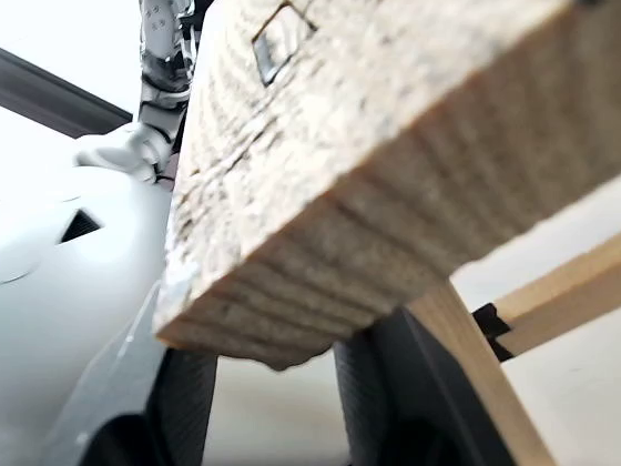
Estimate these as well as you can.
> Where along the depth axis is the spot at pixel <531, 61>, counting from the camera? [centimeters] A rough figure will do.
The depth is 4 centimeters.
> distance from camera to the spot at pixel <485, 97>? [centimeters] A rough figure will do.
Depth: 4 centimeters.
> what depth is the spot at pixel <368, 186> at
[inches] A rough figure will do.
Close to 2 inches.
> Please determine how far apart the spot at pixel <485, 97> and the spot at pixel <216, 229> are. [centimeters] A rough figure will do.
My estimate is 4 centimeters.
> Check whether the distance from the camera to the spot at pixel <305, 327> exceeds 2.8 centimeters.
Yes
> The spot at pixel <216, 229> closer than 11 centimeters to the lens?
Yes
